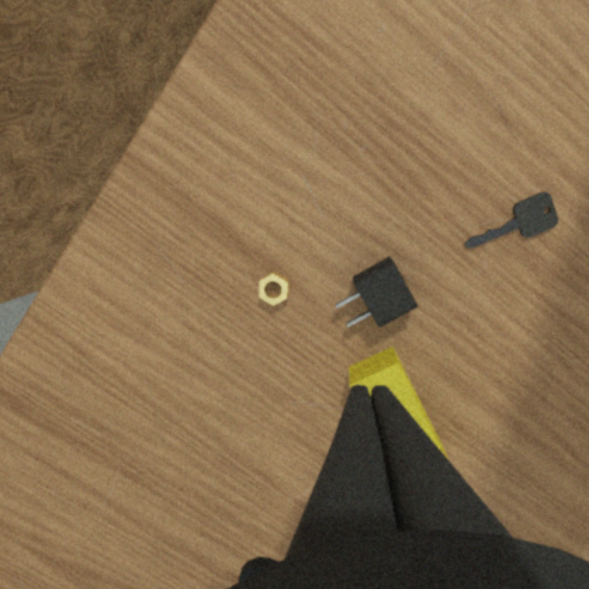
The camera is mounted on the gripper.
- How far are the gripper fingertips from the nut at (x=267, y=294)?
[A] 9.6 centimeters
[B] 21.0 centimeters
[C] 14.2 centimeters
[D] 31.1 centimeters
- [C]
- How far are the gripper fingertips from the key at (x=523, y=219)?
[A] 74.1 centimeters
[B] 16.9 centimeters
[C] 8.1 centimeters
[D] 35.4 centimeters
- [B]
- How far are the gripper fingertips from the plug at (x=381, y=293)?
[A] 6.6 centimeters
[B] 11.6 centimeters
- [B]
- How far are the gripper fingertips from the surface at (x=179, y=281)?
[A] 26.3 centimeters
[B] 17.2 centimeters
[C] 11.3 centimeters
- [B]
